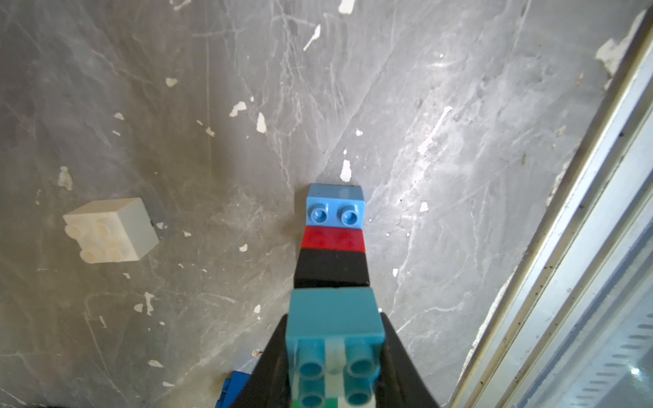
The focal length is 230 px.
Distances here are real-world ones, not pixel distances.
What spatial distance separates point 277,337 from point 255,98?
103mm

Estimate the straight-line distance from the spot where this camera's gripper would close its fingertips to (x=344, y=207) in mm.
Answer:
52

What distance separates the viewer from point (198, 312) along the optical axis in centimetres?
18.0

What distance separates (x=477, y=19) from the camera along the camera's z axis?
0.104 meters

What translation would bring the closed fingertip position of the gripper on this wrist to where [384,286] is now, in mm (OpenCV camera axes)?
(41, 11, 73)

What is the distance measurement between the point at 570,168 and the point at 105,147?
267 millimetres

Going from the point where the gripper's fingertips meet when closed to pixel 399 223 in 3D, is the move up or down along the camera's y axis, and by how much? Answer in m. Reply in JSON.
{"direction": "up", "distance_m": 0.035}

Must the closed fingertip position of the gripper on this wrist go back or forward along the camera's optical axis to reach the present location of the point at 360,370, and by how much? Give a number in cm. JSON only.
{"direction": "back", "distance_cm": 2.4}

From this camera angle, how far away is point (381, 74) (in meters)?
0.113

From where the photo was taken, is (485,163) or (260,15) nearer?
(260,15)

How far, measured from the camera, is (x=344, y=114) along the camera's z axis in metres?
0.121

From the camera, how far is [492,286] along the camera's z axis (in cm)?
16.8

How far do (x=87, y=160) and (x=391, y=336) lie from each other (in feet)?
0.598

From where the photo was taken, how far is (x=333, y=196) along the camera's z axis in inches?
4.81

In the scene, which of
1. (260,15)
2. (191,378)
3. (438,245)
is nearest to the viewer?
(260,15)

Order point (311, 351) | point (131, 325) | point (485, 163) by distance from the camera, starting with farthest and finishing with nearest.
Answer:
1. point (131, 325)
2. point (485, 163)
3. point (311, 351)

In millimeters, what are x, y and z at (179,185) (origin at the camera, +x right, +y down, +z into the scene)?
(-90, -7, 137)

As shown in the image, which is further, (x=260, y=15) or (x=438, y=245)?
(x=438, y=245)

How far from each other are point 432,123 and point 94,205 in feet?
0.657

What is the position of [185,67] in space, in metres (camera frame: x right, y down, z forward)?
(-0.070, -0.060, 0.113)

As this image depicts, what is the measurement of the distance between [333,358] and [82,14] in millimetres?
173

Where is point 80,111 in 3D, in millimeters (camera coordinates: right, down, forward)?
(-132, -43, 121)

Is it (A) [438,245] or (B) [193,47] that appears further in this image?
(A) [438,245]

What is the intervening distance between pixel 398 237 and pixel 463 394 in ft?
0.638

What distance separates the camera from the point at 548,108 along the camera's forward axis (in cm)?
11.9

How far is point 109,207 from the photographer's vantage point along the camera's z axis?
13.1 centimetres

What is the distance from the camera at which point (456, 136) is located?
0.125 metres
